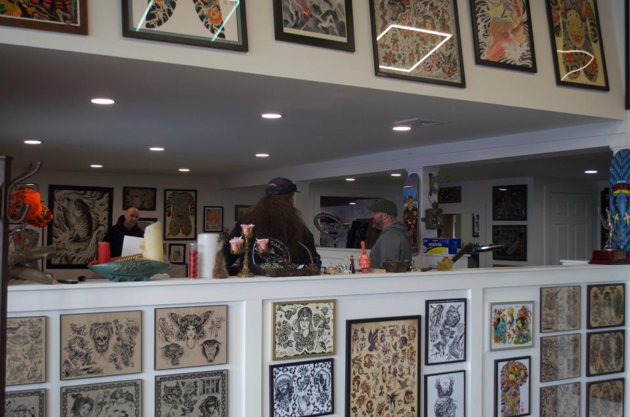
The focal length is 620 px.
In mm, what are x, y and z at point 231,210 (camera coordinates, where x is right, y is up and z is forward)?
(-1559, -31, 11477)

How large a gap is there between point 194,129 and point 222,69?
2.34 meters

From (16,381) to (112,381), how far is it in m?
0.37

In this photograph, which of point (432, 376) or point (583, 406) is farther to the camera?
point (583, 406)

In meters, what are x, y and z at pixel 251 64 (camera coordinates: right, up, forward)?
(-0.33, 0.76, 3.23)

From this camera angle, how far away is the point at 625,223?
4613mm

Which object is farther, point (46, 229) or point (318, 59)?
point (46, 229)

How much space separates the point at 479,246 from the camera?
4133mm

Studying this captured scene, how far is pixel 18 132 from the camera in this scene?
5.63 m

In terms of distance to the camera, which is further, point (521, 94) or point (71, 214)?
point (71, 214)

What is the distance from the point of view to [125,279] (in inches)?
105

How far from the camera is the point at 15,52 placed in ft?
9.28

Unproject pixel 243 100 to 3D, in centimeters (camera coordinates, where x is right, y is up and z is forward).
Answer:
(-48, 71, 408)

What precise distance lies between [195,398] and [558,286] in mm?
2380

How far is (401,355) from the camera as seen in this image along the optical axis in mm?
3311

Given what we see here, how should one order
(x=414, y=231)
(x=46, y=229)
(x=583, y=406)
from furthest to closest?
(x=46, y=229) > (x=414, y=231) > (x=583, y=406)

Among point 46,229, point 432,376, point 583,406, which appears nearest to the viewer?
point 432,376

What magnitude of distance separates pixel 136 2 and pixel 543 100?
2.81 metres

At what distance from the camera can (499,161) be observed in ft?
19.6

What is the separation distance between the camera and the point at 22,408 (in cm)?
247

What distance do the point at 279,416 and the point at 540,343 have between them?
5.75ft

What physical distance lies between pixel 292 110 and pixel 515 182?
6.90 meters

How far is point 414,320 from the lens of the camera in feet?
11.0
